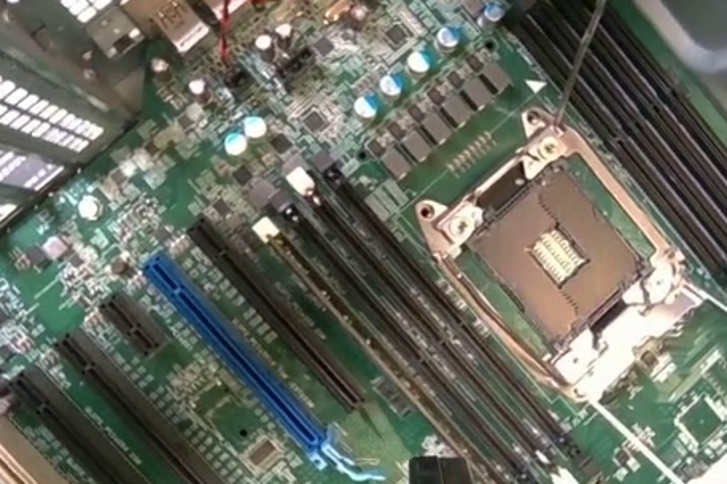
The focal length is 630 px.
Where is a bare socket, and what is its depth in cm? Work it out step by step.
Location: (557, 249)
Edges: (489, 175), (633, 349)
Apparent size = sqrt((633 - 489)**2 + (349 - 175)**2) = 226 px
True size ~ 8.7 cm
Depth = focal length * true size / apparent size = 630 * 8.7 / 226 = 24.3 cm
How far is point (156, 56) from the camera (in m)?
0.229
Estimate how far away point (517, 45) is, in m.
0.247
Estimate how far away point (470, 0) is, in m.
0.243
